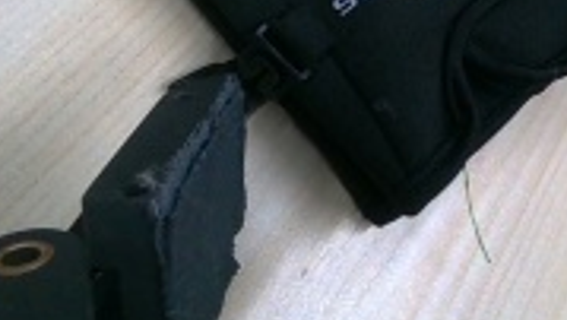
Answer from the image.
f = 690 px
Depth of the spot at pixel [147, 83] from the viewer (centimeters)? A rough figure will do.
around 14 cm
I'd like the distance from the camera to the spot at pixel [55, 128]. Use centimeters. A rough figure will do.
around 13 cm
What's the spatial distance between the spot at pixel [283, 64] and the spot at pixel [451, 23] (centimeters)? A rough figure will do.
around 4 cm
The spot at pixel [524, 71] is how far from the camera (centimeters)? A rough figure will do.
around 16 cm
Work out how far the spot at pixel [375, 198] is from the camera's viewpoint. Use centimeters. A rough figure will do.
around 15 cm
